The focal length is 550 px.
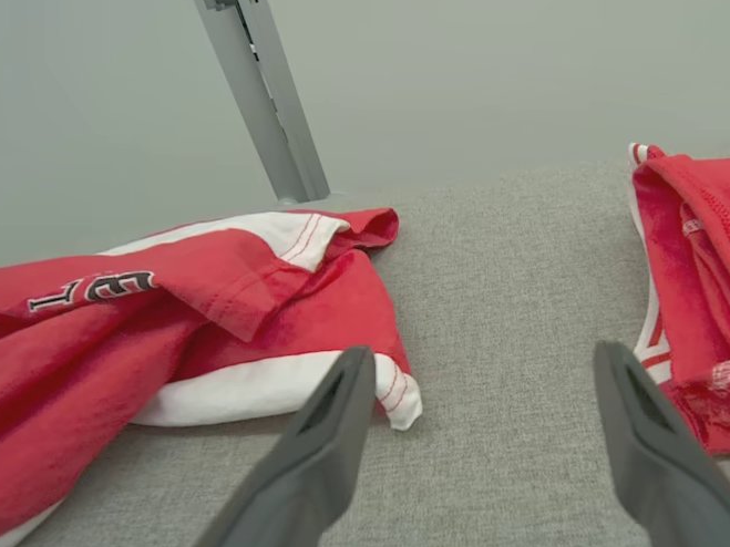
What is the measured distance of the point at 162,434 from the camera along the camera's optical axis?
0.238 metres

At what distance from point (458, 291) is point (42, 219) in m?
0.754

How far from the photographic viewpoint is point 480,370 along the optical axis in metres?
0.219

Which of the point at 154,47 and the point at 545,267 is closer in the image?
the point at 545,267

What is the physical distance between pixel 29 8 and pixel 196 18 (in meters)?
0.187

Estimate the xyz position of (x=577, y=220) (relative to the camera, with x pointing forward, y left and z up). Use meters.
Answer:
(0.301, -0.122, 0.031)

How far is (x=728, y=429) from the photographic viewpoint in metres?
0.155

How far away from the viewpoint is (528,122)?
0.655 metres

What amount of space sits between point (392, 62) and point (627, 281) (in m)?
0.480

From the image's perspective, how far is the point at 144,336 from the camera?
0.228m

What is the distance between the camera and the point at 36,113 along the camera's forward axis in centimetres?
75.5

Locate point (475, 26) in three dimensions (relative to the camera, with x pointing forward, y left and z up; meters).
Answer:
(0.609, -0.123, 0.273)

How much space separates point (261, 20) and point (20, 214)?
0.451 metres

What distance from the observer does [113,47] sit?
0.696 m

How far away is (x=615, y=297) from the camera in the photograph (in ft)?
0.770

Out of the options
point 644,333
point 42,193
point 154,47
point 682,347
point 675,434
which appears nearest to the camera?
point 675,434

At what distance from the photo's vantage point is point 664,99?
61.3cm

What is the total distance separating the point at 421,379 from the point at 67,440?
0.130 m

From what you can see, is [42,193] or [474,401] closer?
[474,401]

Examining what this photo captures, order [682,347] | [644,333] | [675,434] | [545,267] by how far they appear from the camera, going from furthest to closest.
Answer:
[545,267] > [644,333] > [682,347] > [675,434]

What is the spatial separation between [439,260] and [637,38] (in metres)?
0.469

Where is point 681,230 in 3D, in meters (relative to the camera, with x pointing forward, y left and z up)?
(0.213, -0.133, 0.019)

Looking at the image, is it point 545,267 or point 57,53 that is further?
point 57,53
